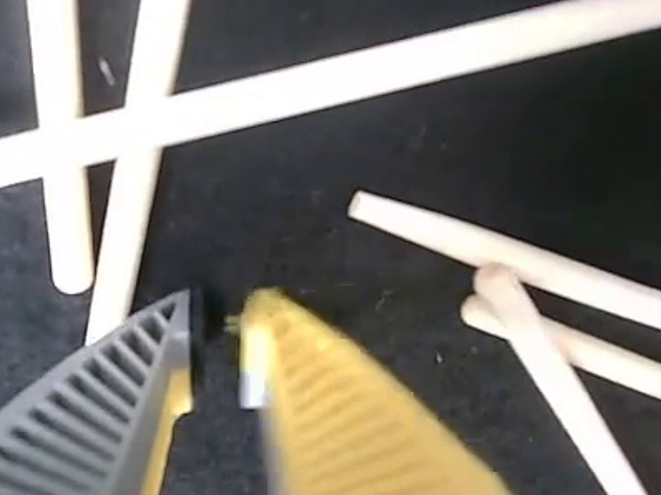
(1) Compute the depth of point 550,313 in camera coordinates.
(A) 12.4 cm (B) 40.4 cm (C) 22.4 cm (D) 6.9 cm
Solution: A
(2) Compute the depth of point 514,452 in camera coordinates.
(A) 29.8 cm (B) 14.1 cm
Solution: B
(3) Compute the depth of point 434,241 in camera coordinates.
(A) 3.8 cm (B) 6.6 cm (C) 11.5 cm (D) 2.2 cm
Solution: C
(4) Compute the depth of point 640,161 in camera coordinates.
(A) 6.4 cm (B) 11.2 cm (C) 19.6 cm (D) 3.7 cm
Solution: B
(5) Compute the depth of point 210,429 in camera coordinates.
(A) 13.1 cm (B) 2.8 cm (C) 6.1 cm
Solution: A
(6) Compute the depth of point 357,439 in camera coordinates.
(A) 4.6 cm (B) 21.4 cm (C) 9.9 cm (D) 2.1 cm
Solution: C
